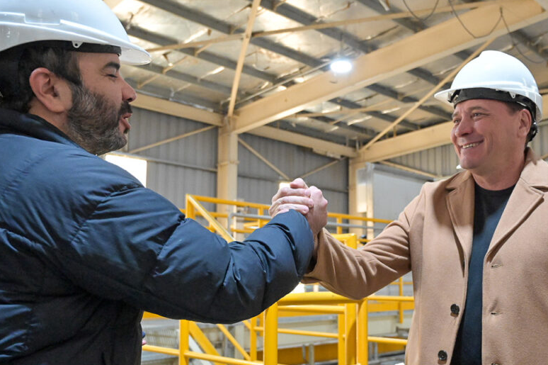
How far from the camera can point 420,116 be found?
15657mm

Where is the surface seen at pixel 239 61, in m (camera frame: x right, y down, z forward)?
(-0.58, -2.04, 9.64)

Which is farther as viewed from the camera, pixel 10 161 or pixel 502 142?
pixel 502 142

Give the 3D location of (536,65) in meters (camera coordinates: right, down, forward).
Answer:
(5.65, -2.52, 12.12)

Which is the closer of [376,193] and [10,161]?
[10,161]

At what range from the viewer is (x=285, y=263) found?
55.0 inches

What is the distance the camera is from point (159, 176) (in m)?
13.8

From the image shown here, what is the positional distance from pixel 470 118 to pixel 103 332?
4.81ft

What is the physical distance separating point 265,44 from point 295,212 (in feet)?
32.5

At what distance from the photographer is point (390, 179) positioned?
43.3 feet

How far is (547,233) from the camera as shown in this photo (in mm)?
1829

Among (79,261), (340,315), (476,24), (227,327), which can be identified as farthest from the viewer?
(476,24)

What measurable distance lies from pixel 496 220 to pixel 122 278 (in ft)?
4.44

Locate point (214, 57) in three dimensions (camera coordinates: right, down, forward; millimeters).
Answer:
(-1235, -2592, 11840)

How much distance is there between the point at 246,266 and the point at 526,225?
1064 millimetres

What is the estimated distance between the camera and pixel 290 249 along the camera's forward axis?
1.44m

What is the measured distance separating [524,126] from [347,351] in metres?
2.26

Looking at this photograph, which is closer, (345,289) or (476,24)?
(345,289)

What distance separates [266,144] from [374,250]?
14042 mm

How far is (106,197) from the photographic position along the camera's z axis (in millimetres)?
1236

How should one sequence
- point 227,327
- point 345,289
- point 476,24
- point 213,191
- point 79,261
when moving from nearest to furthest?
1. point 79,261
2. point 345,289
3. point 227,327
4. point 476,24
5. point 213,191

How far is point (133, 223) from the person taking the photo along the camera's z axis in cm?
124

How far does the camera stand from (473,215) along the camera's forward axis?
6.63 ft
